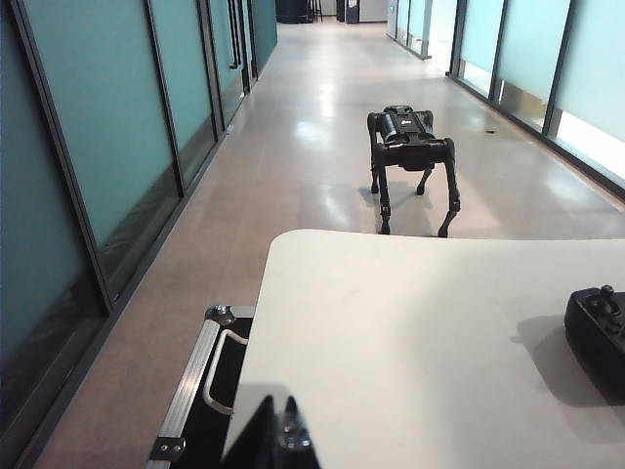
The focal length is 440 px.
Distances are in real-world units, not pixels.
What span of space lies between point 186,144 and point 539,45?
2.515 metres

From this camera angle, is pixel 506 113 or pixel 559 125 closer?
pixel 559 125

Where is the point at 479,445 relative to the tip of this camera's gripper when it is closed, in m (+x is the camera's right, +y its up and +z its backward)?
(0.126, -0.116, -0.233)

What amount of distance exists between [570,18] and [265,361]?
10.368ft

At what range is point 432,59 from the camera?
5.738 m

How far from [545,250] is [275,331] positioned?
357 millimetres

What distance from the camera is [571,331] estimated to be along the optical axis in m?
0.423

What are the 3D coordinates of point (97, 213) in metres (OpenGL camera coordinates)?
(-0.729, 0.072, -1.452)

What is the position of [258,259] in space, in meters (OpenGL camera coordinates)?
(-0.267, -0.101, -1.884)

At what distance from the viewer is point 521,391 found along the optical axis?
370 mm

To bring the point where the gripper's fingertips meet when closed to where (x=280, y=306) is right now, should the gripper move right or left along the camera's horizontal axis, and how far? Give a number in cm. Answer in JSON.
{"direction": "left", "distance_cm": 3.3}

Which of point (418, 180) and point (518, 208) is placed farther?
point (418, 180)

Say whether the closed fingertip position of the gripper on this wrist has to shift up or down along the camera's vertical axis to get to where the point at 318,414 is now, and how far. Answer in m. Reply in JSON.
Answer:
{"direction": "down", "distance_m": 0.104}

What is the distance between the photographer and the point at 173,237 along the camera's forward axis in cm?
206.7

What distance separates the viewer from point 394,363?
15.65 inches

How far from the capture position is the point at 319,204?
2340 mm

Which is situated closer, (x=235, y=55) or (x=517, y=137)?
(x=517, y=137)

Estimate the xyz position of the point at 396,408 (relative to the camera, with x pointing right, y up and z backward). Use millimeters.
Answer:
(61, -139, -356)

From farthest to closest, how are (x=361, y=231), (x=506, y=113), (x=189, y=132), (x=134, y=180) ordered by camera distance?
(x=506, y=113), (x=189, y=132), (x=361, y=231), (x=134, y=180)

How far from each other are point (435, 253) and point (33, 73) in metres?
1.087

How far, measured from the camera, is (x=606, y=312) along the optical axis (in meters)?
0.394

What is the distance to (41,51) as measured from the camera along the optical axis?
1.148m

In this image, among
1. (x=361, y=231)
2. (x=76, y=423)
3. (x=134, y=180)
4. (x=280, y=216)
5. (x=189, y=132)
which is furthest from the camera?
(x=189, y=132)

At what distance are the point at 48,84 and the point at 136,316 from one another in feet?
2.607

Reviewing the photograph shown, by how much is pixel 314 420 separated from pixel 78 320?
122.2cm

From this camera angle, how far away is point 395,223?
6.983 feet

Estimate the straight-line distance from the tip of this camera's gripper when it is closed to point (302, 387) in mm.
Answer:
296
